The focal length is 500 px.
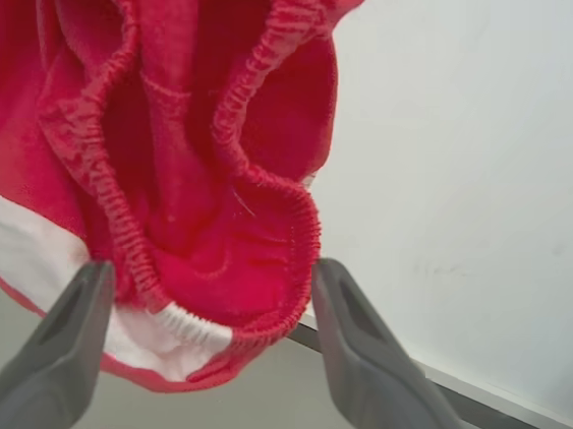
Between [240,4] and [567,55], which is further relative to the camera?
[567,55]

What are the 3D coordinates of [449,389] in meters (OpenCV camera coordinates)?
(0.212, 0.230, 0.651)

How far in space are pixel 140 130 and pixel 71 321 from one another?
7.7 cm

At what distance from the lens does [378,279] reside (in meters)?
0.663

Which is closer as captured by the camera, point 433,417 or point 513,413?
point 433,417

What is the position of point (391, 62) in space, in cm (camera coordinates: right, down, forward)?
(11.1, -16.3, 56.8)

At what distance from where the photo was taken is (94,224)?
0.163 m

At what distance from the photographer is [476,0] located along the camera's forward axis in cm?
51.4

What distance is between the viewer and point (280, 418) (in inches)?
25.63

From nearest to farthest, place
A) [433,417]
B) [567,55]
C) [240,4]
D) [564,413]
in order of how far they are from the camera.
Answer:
1. [433,417]
2. [240,4]
3. [567,55]
4. [564,413]

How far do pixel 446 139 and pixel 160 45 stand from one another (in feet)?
1.578

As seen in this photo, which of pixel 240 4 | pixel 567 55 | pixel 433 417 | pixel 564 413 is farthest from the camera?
pixel 564 413

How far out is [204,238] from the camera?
6.54 inches

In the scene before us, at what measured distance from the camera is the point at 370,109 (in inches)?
23.46

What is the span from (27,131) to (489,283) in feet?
1.829

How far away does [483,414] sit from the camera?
0.651 m

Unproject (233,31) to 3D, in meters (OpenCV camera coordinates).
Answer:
(-0.015, -0.052, 0.145)

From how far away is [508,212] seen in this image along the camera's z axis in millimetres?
566

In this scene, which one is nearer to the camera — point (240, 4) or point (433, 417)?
point (433, 417)

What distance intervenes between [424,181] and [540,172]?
116mm

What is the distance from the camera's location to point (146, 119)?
0.490 ft

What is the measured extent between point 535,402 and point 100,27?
0.666 metres

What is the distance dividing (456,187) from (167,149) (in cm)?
48.9
